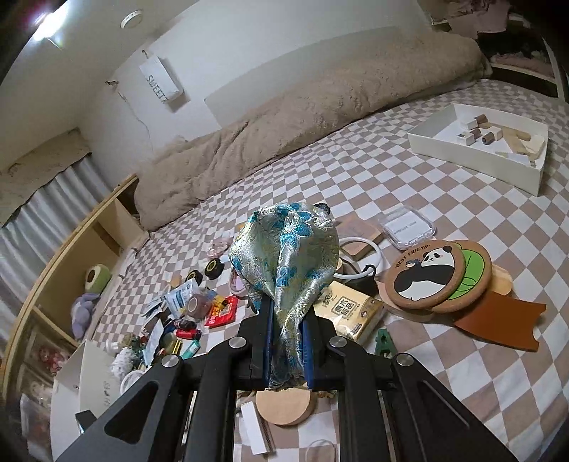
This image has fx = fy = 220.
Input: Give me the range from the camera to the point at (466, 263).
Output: 16.8 centimetres
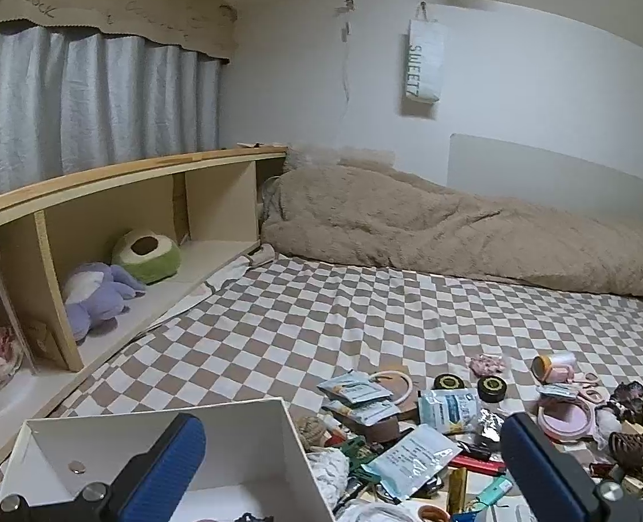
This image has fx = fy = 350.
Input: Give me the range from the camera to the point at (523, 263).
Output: 88.3 centimetres
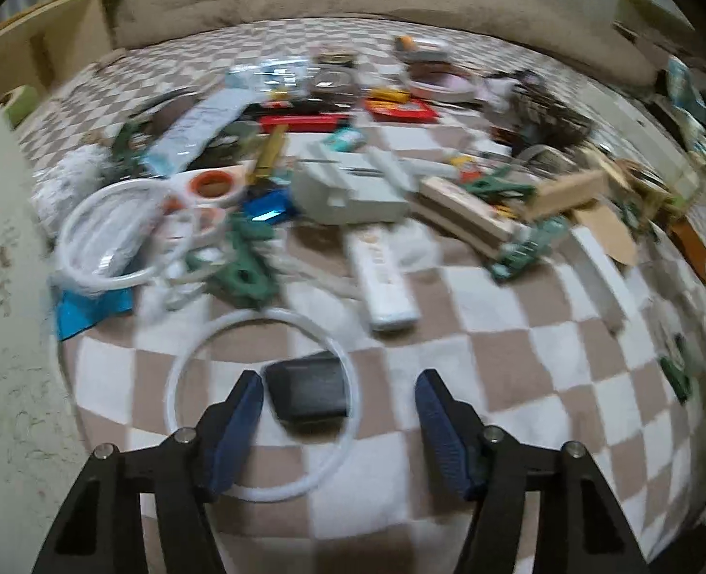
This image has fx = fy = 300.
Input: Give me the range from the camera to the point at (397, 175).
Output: 15.5 centimetres
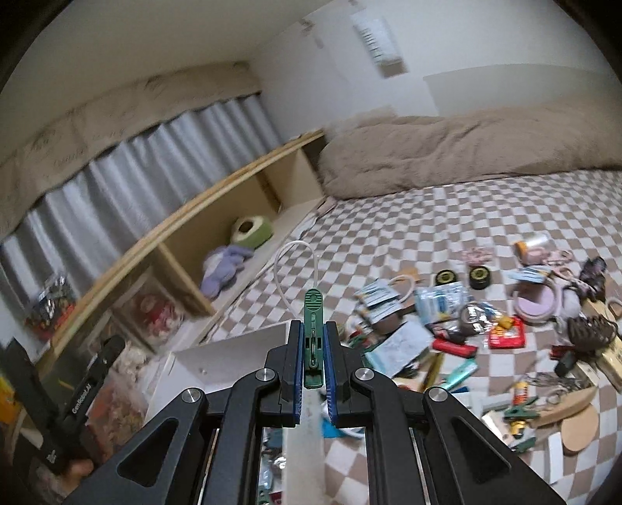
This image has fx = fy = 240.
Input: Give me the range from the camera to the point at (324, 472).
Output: 23.2 centimetres
